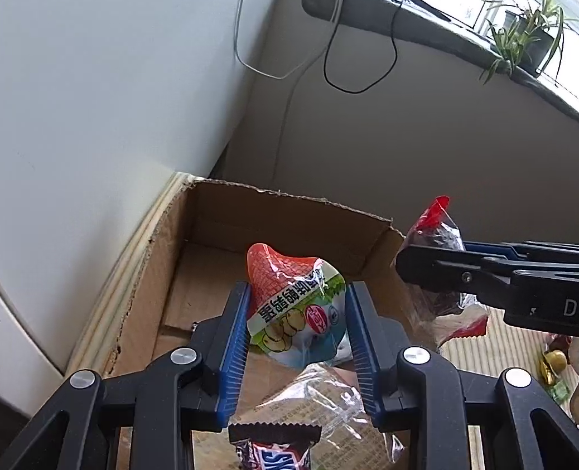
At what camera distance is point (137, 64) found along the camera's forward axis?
17.6 centimetres

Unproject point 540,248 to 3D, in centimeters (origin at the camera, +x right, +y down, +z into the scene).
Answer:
(13.5, 1.1, 15.0)

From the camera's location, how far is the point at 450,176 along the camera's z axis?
706mm

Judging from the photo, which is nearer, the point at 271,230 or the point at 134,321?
the point at 134,321

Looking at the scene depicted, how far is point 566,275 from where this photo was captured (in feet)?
0.27

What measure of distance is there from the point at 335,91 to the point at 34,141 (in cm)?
59.5

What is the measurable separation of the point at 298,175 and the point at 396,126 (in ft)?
0.79

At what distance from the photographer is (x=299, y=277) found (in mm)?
117

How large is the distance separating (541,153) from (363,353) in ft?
2.67

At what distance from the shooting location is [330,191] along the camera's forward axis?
0.78 m

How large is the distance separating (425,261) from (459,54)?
0.58 m

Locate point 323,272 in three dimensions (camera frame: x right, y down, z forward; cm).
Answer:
(1.2, 1.3, 12.0)

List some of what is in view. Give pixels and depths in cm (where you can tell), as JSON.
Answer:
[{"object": "white wall panel", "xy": [83, 28], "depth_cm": 11.0}, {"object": "clear-wrapped pack", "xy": [334, 412]}, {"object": "plant", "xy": [524, 28], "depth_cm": 47.6}, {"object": "open cardboard box", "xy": [290, 212], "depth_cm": 25.1}]

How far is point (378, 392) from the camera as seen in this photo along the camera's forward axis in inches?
2.89

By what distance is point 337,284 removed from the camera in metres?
0.12

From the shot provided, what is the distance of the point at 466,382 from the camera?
0.230 feet

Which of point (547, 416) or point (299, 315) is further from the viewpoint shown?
point (299, 315)
